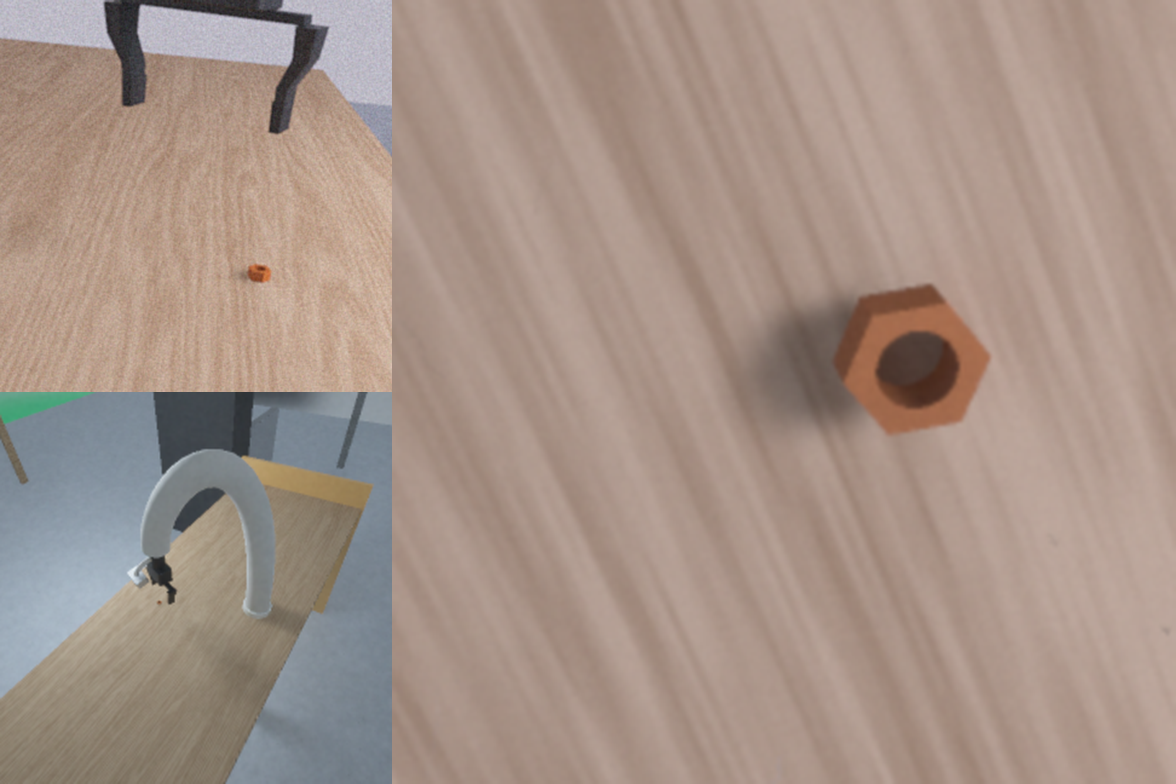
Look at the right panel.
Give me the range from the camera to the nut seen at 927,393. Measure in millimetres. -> Approximately 185 mm.
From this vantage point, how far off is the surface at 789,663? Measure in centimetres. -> It's 19.8 cm away.
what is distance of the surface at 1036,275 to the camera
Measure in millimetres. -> Its depth is about 187 mm.
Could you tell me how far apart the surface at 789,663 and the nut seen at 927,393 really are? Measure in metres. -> About 0.035 m apart.
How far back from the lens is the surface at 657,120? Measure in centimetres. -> Approximately 17.5 cm.
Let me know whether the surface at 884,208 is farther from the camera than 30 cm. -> Nope
